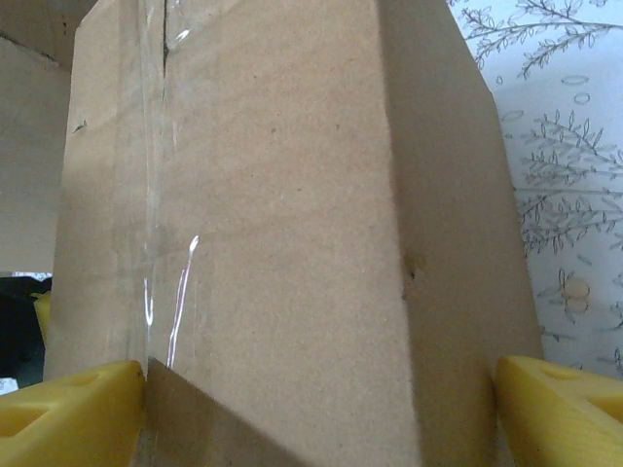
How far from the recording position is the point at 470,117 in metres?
0.13

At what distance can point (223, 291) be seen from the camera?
0.08 metres

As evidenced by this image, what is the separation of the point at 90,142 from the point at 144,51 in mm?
37

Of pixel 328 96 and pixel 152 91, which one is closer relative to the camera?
pixel 328 96

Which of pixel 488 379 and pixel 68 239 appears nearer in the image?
pixel 488 379

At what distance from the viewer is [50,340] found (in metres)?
0.13

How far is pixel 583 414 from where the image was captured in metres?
0.06

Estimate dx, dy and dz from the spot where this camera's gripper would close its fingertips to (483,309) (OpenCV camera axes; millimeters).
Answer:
(43, -16, 5)

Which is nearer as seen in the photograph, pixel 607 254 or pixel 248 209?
pixel 248 209

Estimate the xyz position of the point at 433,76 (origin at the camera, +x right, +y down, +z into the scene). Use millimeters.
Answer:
(31, -40, 97)

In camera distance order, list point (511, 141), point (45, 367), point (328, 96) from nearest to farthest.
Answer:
1. point (328, 96)
2. point (45, 367)
3. point (511, 141)

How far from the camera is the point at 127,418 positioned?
8.5cm

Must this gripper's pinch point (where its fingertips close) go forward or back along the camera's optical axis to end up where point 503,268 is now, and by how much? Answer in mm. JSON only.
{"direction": "forward", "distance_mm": 41}

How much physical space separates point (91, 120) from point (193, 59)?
0.177 ft

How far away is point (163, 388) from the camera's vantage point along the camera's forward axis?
0.09 metres

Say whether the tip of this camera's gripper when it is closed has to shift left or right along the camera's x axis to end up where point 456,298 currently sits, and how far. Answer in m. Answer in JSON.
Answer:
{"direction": "right", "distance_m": 0.029}

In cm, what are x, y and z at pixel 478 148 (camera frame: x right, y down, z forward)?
(5.9, -3.1, 13.6)

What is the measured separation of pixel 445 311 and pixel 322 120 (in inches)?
1.73

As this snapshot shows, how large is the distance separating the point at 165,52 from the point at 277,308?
3.34 inches

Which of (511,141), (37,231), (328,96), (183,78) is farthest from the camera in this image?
(37,231)

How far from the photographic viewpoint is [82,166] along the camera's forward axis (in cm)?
13.0

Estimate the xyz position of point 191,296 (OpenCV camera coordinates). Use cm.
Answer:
(-2.8, 1.5, 8.8)

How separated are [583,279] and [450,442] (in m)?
0.16

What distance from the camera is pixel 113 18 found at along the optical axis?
5.20 inches

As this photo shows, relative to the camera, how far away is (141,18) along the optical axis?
120 mm

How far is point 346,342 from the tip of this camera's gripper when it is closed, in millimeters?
35

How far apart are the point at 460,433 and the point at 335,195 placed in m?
0.05
